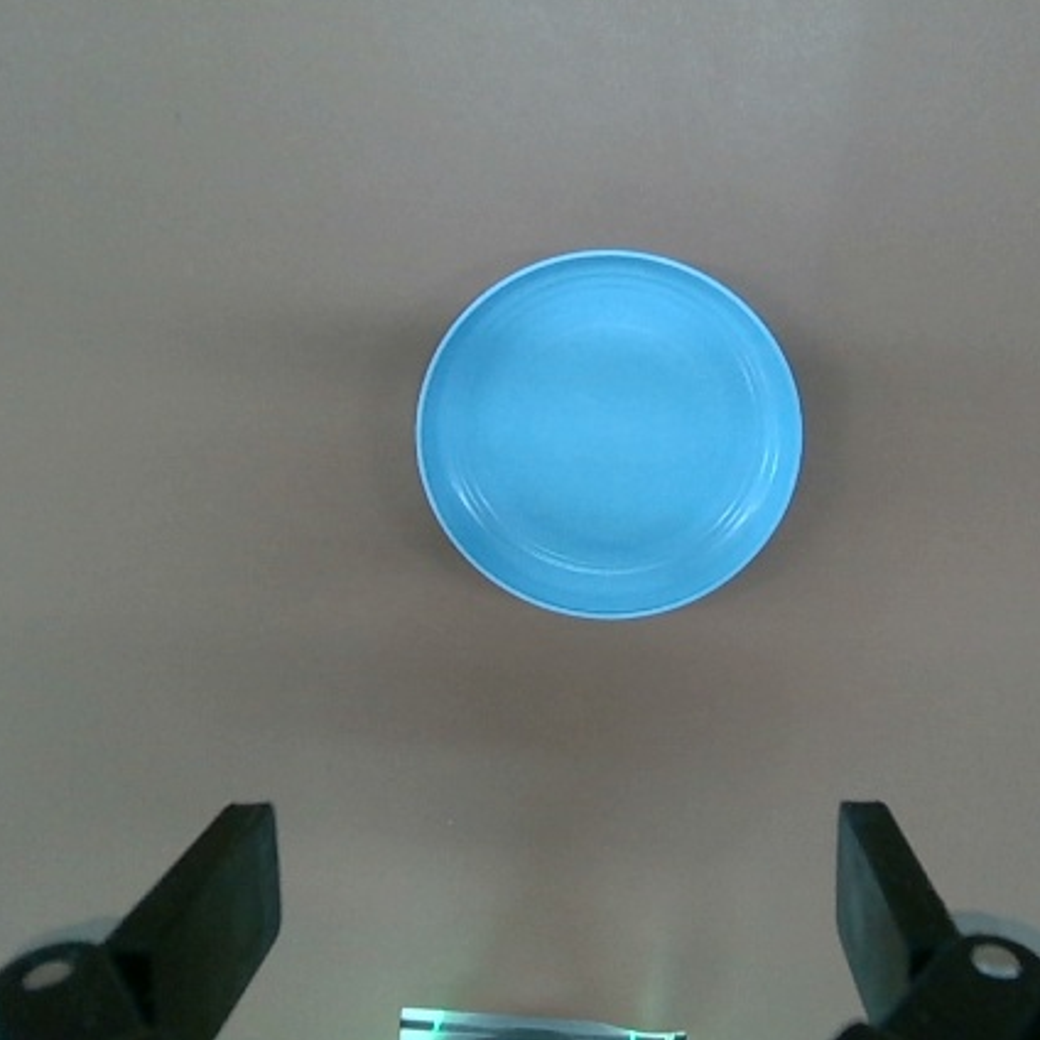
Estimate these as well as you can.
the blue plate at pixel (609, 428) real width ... 19.7 cm
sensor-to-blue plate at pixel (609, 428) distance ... 50.5 cm
